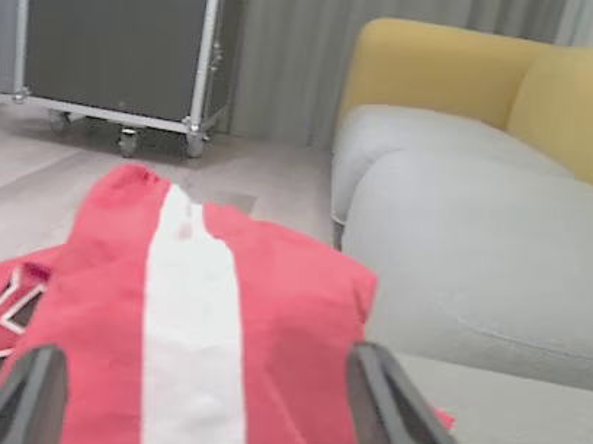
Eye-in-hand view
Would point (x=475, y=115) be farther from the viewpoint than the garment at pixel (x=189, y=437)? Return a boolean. true
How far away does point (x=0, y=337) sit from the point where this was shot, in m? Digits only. 0.30
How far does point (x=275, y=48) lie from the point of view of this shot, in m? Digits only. 3.66
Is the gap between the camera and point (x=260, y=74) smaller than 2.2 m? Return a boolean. false
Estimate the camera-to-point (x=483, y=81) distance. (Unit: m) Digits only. 2.82
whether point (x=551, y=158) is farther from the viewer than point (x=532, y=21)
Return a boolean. false
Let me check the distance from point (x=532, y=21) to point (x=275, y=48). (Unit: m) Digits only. 1.20
